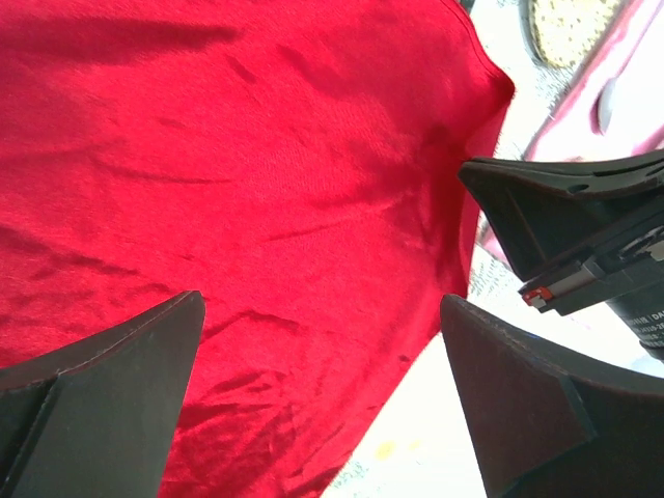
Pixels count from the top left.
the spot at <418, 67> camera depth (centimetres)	27
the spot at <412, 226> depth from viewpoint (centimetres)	33
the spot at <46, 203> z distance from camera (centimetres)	20
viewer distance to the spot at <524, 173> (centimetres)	23
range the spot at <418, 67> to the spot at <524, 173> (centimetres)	10
